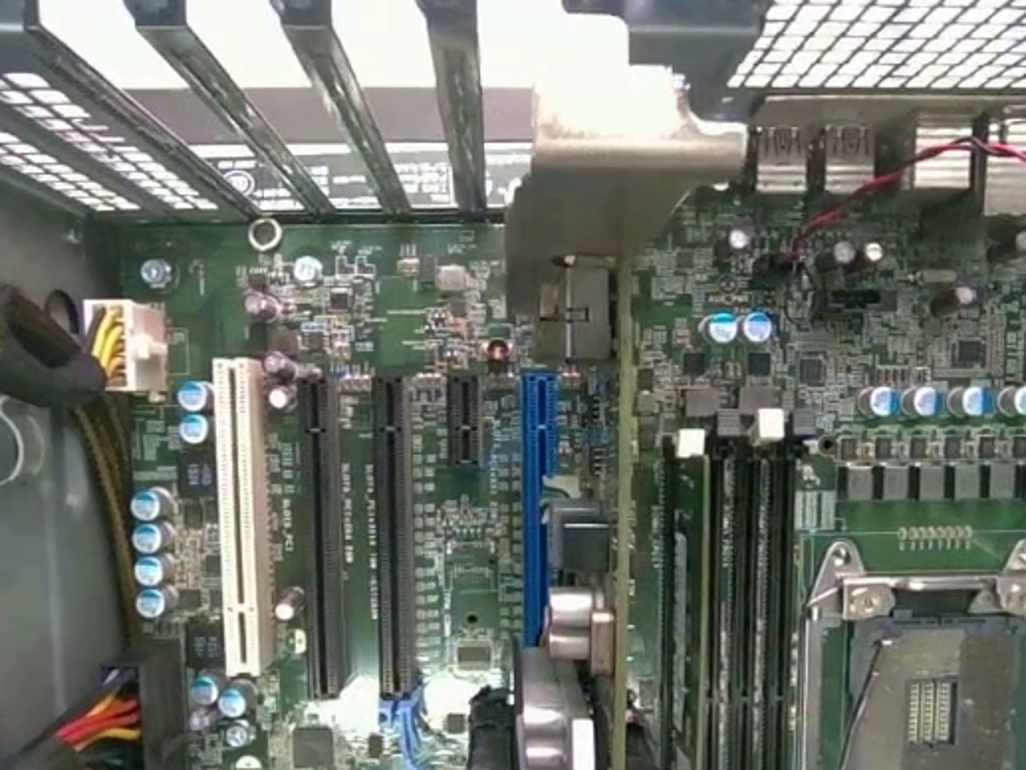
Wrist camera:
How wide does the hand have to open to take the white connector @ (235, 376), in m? approximately 0.013 m
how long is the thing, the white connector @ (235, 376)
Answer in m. approximately 0.084 m
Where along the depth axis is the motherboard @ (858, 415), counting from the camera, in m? approximately 0.223 m
